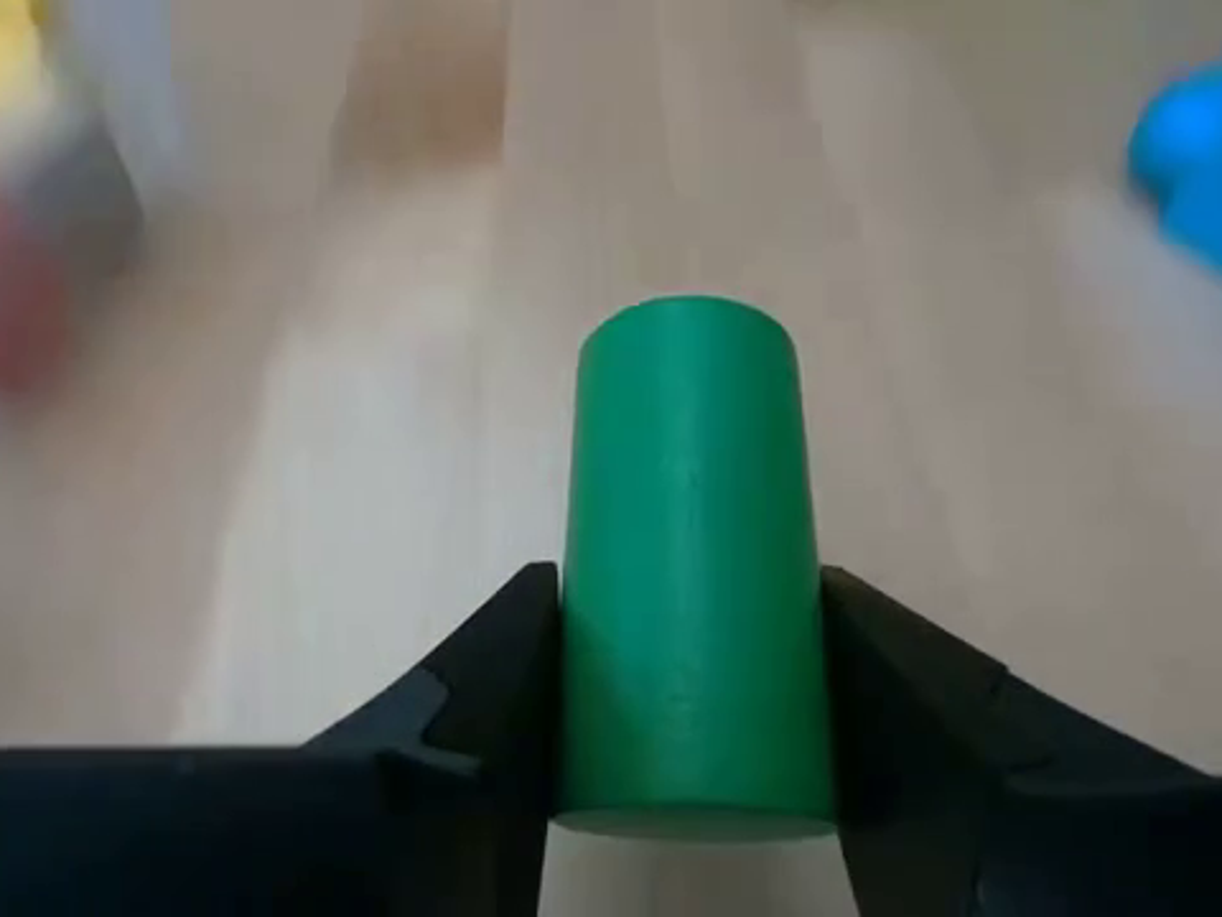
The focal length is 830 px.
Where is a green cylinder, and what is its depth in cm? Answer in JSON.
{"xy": [693, 742], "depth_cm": 7.8}
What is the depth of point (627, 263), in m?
0.20
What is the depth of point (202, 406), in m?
0.17
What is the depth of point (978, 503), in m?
0.17
